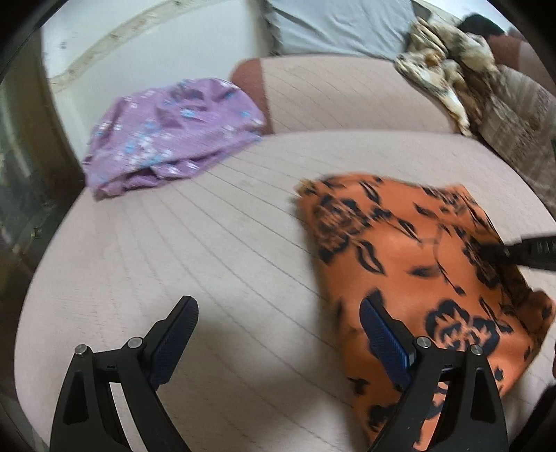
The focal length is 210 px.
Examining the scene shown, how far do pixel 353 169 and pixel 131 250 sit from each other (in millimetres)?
370

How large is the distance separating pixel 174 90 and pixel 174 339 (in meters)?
0.62

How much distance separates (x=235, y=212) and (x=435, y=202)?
0.26 meters

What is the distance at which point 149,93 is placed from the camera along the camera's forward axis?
0.47 m

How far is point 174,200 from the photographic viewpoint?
0.32 meters

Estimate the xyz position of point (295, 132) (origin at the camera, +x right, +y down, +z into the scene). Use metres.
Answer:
(0.045, -0.261, 0.476)

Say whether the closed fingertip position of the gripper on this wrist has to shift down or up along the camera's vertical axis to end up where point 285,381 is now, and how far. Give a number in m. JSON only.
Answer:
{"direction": "down", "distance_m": 0.076}

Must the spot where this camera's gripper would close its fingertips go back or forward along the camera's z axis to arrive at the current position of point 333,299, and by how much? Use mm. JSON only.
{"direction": "forward", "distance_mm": 23}

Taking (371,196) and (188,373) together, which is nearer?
(188,373)

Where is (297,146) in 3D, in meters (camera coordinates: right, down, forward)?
(0.043, -0.191, 0.410)

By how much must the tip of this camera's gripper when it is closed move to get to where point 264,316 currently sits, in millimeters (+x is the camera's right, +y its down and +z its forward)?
(-11, 34, 51)

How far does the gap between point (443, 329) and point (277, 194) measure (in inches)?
10.17

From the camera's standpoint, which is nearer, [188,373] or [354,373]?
[354,373]

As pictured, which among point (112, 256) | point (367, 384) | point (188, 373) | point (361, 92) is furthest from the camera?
point (361, 92)

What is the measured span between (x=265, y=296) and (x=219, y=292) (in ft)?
0.15

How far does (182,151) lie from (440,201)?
0.43 m

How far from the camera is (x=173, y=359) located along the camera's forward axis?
7.4 centimetres

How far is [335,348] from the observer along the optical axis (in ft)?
0.51

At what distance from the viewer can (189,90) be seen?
0.41 m

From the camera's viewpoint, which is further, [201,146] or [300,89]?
[300,89]

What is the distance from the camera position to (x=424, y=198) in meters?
0.20

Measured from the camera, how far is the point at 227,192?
1.046 feet

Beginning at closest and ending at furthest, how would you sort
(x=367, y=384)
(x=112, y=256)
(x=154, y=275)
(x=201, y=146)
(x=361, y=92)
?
1. (x=367, y=384)
2. (x=154, y=275)
3. (x=112, y=256)
4. (x=201, y=146)
5. (x=361, y=92)

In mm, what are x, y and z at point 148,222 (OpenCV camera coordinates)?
(-204, -27, 294)

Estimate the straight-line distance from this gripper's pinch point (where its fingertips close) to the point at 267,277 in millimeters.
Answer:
80

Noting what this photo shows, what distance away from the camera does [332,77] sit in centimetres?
42.8

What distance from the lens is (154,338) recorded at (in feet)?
0.23
